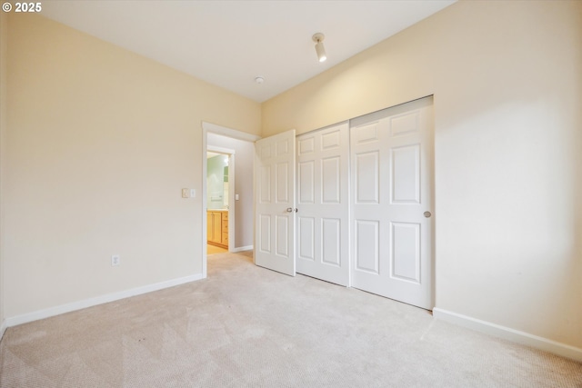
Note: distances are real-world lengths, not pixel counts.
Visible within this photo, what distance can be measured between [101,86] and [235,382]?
9.52ft

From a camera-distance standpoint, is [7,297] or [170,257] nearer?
[7,297]

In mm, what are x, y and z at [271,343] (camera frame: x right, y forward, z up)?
(-140, 1655, -1066)

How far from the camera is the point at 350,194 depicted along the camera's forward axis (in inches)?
108

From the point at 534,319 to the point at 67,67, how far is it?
172 inches

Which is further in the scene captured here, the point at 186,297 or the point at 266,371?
the point at 186,297

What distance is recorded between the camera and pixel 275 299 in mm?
2410

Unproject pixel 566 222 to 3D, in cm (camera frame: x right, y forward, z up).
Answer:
(178, 150, -18)

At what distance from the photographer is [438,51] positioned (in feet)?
6.72

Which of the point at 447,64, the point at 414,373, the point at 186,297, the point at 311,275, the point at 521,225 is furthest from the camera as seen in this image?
the point at 311,275

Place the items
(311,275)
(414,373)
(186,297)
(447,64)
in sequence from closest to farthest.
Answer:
1. (414,373)
2. (447,64)
3. (186,297)
4. (311,275)

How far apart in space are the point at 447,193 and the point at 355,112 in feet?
4.25

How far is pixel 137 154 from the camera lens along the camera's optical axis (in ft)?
8.48

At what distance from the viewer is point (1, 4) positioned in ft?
5.89

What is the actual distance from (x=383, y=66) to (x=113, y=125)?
9.49 ft

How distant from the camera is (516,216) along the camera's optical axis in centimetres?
167

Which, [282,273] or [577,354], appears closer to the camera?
[577,354]

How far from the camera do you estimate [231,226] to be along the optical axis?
4773 mm

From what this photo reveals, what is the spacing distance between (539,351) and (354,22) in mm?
2942

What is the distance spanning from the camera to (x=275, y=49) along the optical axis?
8.39 feet

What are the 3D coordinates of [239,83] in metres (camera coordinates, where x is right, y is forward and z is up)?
(-0.72, 3.25, 1.56)

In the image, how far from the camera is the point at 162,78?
281 centimetres

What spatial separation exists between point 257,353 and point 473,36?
289cm
